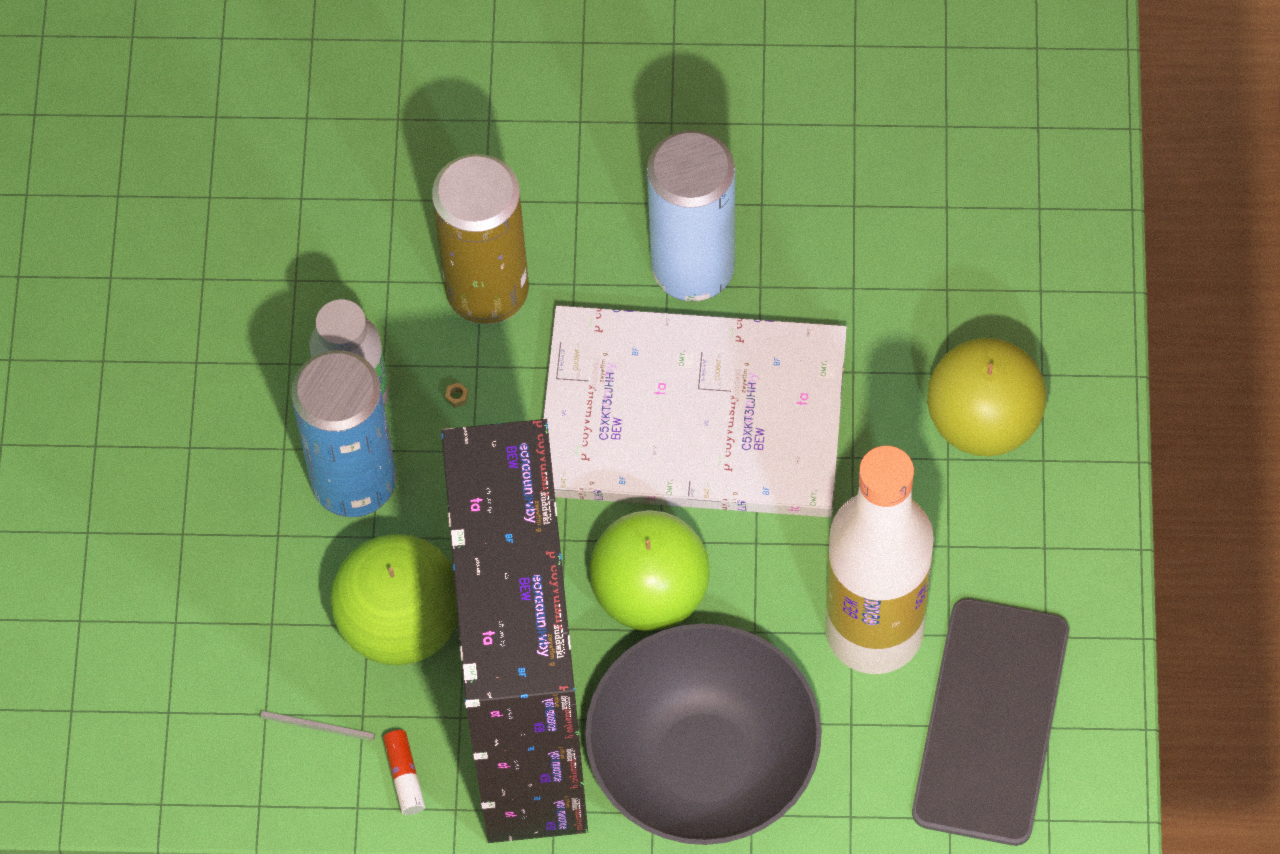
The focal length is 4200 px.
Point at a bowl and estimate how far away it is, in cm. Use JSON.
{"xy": [703, 734], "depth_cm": 252.7}
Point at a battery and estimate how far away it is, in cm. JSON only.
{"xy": [404, 772], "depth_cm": 250.9}
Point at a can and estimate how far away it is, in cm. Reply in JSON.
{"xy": [344, 433], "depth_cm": 248.3}
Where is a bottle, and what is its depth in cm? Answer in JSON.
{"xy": [879, 568], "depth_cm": 241.1}
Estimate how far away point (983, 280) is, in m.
2.658
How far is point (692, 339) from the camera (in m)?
2.629
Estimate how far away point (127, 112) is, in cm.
272.3
